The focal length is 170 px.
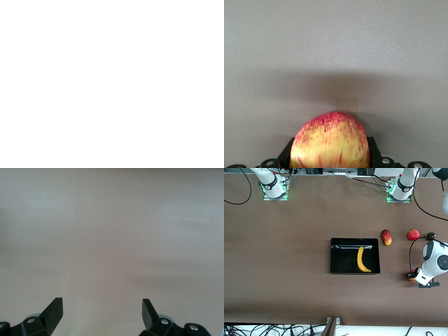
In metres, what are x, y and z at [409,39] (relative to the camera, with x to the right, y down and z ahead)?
(0.069, -0.042, 0.153)

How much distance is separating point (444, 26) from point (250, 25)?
0.599 ft

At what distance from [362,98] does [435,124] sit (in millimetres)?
77

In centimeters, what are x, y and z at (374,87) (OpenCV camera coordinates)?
(3.7, 0.4, 16.1)

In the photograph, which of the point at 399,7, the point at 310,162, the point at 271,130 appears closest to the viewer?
the point at 310,162

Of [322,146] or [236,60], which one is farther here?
[236,60]

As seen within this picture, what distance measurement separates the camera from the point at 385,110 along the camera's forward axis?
0.533 feet

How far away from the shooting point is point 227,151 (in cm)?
17.7

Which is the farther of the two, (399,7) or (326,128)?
(399,7)

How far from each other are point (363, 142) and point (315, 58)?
0.286ft

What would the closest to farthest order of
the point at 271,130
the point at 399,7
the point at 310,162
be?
the point at 310,162, the point at 399,7, the point at 271,130

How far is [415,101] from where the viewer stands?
15.9 cm

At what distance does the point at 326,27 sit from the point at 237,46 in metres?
0.088

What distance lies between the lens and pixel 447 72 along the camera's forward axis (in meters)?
0.154

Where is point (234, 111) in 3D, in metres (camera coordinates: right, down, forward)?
(-0.101, 0.027, 0.172)

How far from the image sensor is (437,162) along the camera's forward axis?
16.5cm

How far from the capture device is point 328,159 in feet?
0.356

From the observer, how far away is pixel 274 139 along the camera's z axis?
0.568ft

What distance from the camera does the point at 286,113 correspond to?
16.9 cm

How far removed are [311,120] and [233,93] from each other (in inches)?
3.46

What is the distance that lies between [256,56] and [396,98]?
142 millimetres

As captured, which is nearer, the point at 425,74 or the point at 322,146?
the point at 322,146

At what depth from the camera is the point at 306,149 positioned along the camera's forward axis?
113mm
